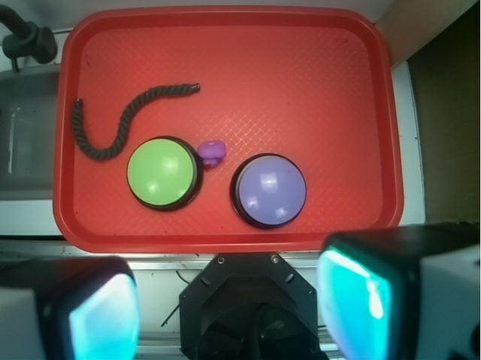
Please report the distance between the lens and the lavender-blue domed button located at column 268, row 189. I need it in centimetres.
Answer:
26.9 cm
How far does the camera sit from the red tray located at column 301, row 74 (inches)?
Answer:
12.2 in
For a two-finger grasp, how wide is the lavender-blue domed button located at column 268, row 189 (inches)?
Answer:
3.1 in
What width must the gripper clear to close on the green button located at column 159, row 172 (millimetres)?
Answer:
73 mm
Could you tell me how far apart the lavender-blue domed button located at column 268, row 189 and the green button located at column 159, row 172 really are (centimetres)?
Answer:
11.7 cm
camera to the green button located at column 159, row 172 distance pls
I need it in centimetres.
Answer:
26.1 cm
